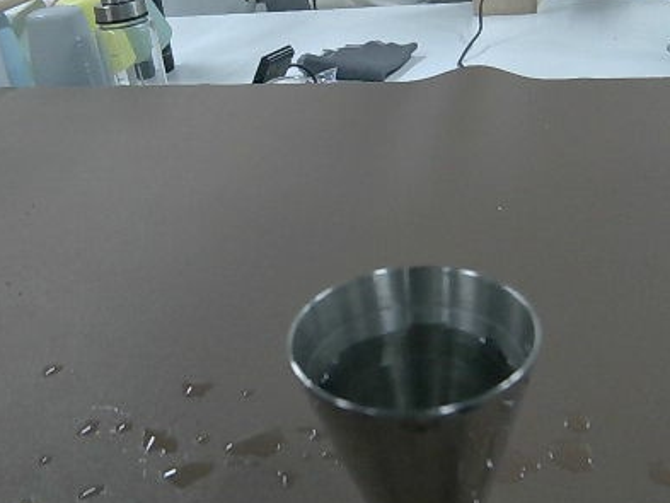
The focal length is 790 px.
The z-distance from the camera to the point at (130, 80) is 77.6 centimetres.
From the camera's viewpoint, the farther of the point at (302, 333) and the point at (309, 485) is the point at (309, 485).
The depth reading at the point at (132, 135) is 60.6 centimetres.
